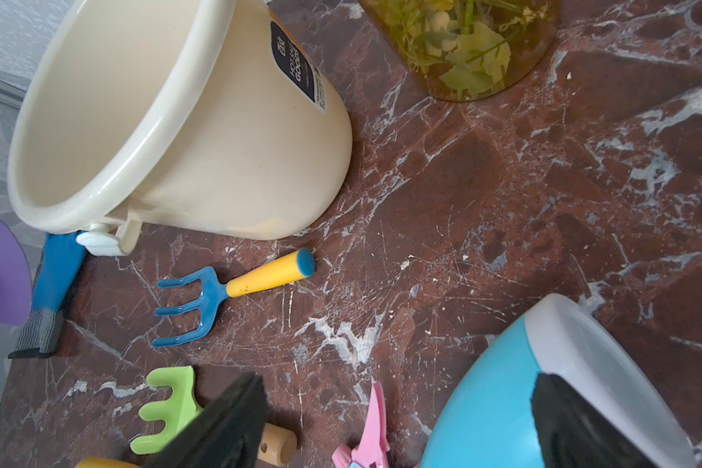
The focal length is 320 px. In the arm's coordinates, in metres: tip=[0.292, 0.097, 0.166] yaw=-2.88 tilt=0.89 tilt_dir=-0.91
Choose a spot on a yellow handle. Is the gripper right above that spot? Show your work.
Yellow handle: at (294, 266)
Spot straight below the gripper: (479, 356)
Gap right in the picture ≈ -0.172 m
Gap up in the picture ≈ 0.062 m
Picture right, in the arm's axes = (cos(yaw), sin(yaw)) = (cos(-2.88), sin(-2.88)) = (-0.966, -0.259)
Picture up, in the arm's axes = (-sin(yaw), cos(yaw)) = (0.259, -0.966)
Move = gap right · picture right + gap up · picture up = -0.172 · (-0.966, -0.259) + 0.062 · (0.259, -0.966) = (0.182, -0.015) m
New position = tip + move = (0.292, 0.097) + (0.182, -0.015) = (0.474, 0.082) m
Length of the move = √(0.182² + (-0.015)²) = 0.183 m
Lined up (within 0.02 m)? 0.183 ≥ 0.02, so no
